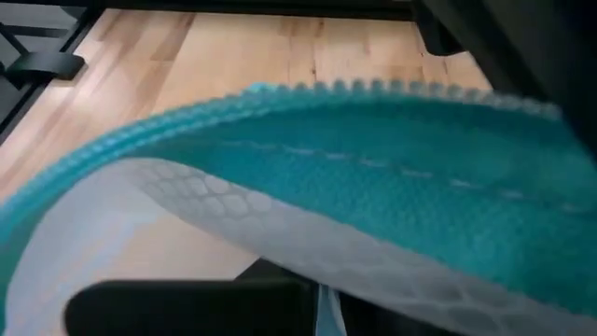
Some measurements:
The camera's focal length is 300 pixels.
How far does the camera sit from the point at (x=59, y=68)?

around 25.7 cm

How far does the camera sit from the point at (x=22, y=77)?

around 25.5 cm

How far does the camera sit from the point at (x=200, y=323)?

around 3.4 cm

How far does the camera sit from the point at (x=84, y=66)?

around 26.6 cm

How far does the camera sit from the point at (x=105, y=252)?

around 17.7 cm

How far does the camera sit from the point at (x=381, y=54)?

around 27.3 cm

